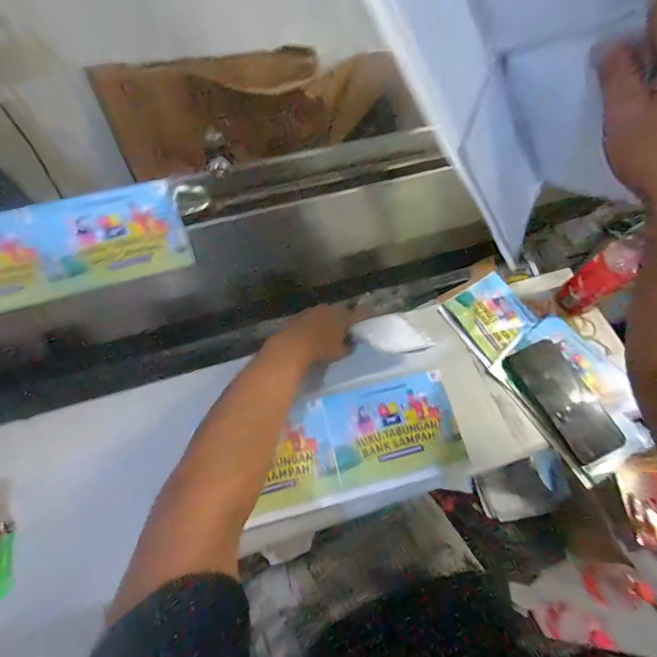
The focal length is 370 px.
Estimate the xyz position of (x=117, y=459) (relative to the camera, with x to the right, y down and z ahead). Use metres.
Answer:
(-0.324, 0.200, 0.563)

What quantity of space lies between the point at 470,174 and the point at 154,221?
0.373m

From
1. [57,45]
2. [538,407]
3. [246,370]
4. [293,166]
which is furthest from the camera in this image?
[57,45]

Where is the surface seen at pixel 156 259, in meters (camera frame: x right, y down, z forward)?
(-0.224, -0.090, 0.480)

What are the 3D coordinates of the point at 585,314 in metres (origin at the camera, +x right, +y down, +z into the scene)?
(0.386, -0.021, 0.552)

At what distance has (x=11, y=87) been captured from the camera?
0.733 metres

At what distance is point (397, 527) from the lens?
21.11 inches

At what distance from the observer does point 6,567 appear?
0.431 m

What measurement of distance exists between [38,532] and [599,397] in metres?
0.756

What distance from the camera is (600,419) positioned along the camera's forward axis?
1.598 ft

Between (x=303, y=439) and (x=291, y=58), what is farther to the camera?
(x=291, y=58)

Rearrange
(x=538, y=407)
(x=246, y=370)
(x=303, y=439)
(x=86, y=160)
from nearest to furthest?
(x=246, y=370)
(x=303, y=439)
(x=538, y=407)
(x=86, y=160)

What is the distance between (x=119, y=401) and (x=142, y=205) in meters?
0.316

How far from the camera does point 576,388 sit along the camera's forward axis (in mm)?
508

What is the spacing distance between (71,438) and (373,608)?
0.478 m

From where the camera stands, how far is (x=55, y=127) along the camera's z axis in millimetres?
822

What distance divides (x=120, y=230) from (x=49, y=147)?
600mm

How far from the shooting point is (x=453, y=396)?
1.775ft

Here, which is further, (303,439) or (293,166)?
(293,166)

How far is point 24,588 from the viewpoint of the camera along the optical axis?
1.431 ft

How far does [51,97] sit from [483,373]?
103.0 cm

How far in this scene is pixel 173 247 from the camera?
478 mm

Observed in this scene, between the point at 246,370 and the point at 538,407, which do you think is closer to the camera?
the point at 246,370
